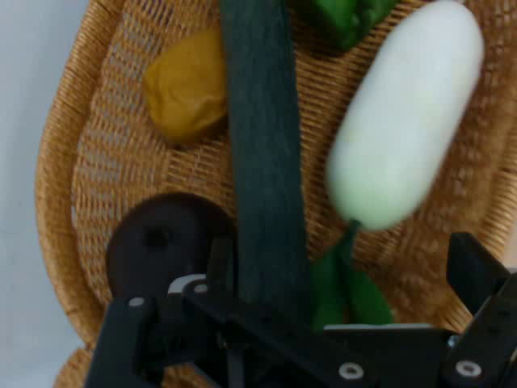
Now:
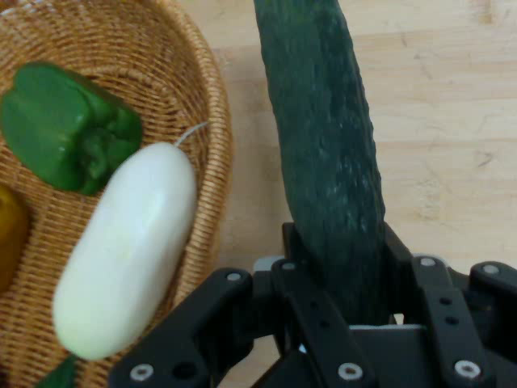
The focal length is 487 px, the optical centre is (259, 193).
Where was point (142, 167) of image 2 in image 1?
[439, 15]
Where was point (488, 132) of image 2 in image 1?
out of view
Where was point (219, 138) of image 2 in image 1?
out of view
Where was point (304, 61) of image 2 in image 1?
out of view
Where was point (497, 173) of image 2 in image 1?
out of view
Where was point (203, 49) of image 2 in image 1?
out of view
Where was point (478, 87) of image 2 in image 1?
out of view
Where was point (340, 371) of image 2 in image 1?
on the gripper
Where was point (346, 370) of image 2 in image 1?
on the gripper
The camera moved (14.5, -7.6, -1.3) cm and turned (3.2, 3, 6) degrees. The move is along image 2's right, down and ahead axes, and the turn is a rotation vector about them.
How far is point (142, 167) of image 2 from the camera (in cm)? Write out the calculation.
Same point in image 1: (439, 15)
Lens distortion: small
With the camera's turn undone = (439, 15) rotated by (-3.2, -3, -6) degrees = (390, 32)
Parallax in x = 390 − 142 = 248 px
Pixels from centre = 390 − 259 = 131 px
Depth = (focal length × move right − pixels from centre × move ahead) / parallax = (487 × 14.5 − 131 × (-1.3)) / 248 = (7061.5 − (-170.3)) / 248 = 7231.8 / 248 = 29.2 cm
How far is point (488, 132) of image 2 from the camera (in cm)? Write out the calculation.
Same point in image 1: out of view, so can't triangulate
Estimated depth ≈ 30.5 cm
